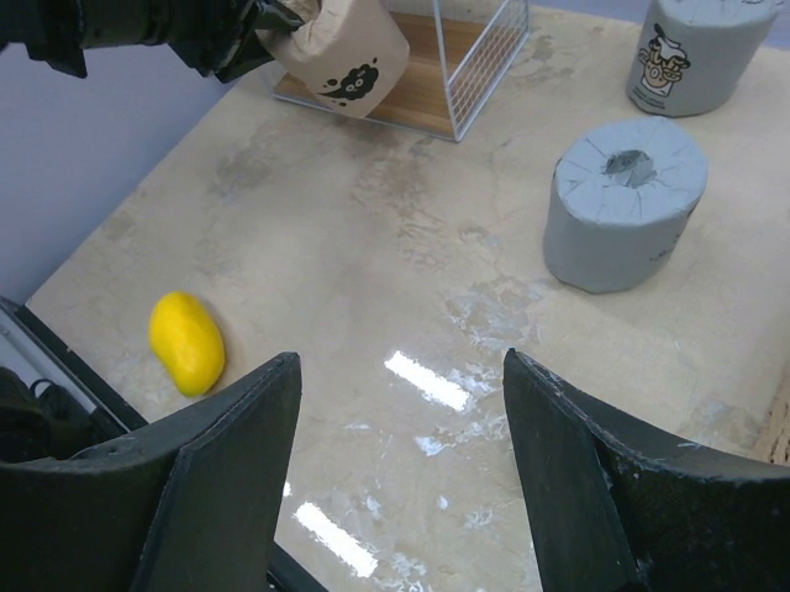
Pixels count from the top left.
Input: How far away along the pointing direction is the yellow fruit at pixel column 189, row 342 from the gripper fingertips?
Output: 18.9 cm along the approach axis.
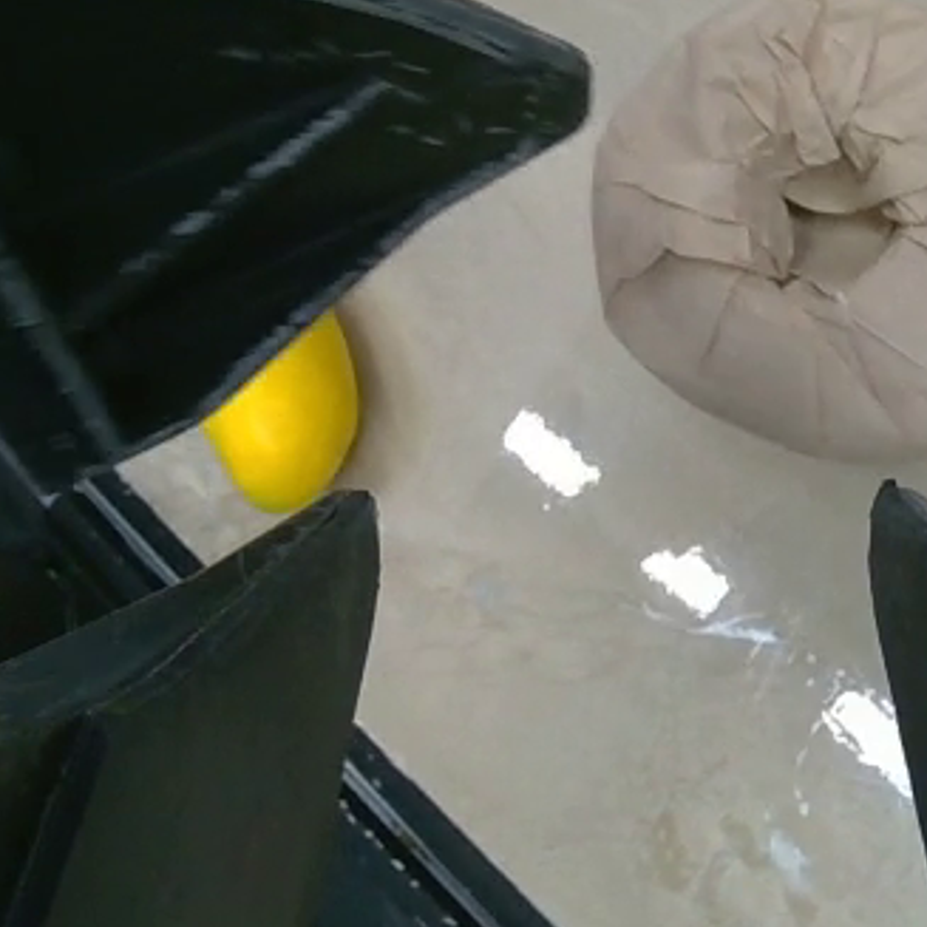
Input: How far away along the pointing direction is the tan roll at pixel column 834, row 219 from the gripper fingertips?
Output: 10.2 cm along the approach axis.
